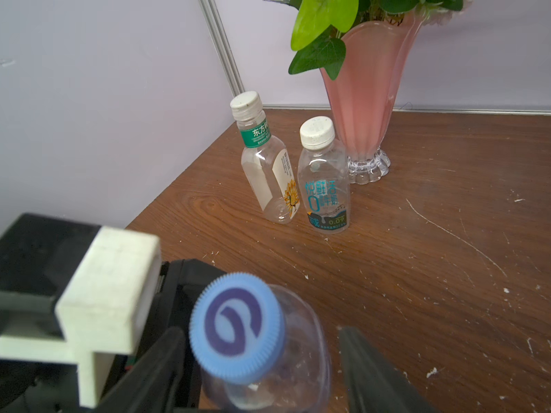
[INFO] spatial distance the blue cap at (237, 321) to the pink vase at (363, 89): 32.5 cm.
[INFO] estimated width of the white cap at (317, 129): 3.9 cm.
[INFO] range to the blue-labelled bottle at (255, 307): 7.3 cm.
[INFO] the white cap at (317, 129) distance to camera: 28.4 cm.
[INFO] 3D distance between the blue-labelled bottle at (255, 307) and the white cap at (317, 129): 25.4 cm.
